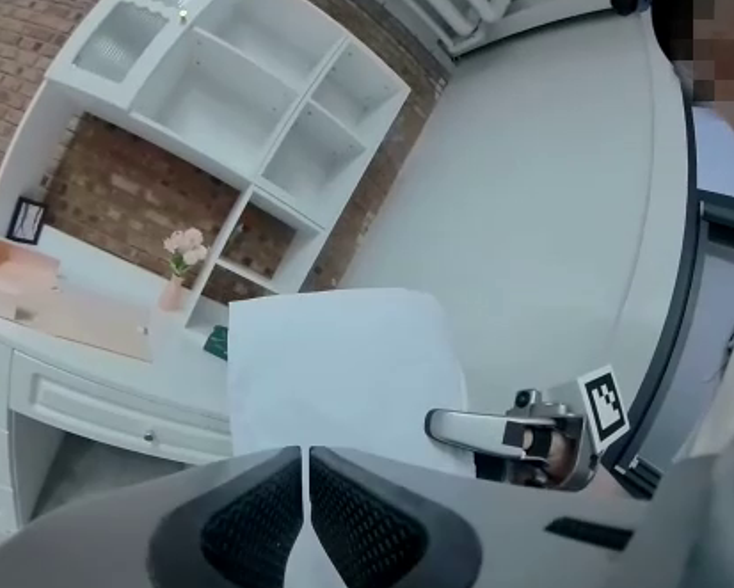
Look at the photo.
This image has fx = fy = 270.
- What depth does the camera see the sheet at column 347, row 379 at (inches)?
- 7.9 in
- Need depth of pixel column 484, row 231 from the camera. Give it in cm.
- 93.8 cm
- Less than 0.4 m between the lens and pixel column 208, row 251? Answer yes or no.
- No
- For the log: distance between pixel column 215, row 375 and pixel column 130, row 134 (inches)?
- 37.0 in
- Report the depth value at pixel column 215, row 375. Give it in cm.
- 58.8 cm
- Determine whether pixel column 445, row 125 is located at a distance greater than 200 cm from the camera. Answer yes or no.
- No
